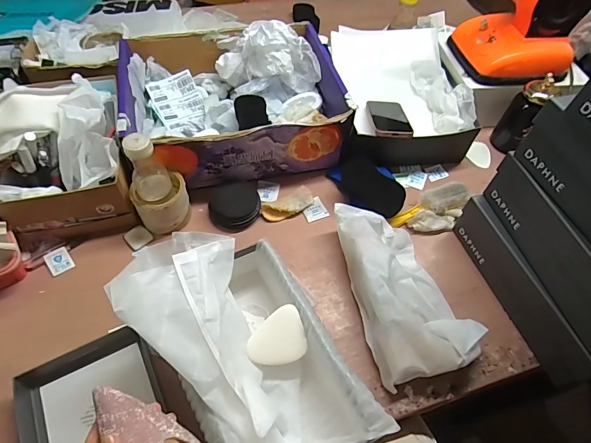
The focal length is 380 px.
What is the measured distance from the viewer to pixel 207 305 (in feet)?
1.485

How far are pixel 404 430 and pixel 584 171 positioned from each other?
1.398 ft

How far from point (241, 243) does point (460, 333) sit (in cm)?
37.1

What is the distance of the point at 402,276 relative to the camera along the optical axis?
58.1 cm

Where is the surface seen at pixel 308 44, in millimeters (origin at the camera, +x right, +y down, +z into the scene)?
(26, -364, 779)

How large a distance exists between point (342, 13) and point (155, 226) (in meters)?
0.917

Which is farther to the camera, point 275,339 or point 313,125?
point 313,125

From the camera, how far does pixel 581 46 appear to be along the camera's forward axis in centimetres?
81.1

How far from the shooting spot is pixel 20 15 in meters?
1.019

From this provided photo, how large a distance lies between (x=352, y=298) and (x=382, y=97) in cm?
47.6

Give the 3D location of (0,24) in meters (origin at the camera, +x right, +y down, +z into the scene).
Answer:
(-0.770, -0.516, 0.986)

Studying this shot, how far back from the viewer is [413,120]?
2.666ft

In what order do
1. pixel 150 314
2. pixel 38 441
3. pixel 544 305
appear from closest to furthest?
pixel 150 314 → pixel 38 441 → pixel 544 305

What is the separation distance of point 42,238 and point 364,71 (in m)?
0.723

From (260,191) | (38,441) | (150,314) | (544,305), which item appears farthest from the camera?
(260,191)

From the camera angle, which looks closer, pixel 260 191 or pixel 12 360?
pixel 12 360

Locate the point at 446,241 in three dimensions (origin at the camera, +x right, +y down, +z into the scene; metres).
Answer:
(0.276, 0.036, 0.691)

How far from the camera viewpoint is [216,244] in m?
0.528

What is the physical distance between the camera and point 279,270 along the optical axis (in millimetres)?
537

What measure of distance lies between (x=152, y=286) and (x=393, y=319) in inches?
12.53

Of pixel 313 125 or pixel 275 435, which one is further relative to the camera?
pixel 313 125

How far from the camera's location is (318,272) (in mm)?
643

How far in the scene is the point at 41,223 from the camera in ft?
2.015
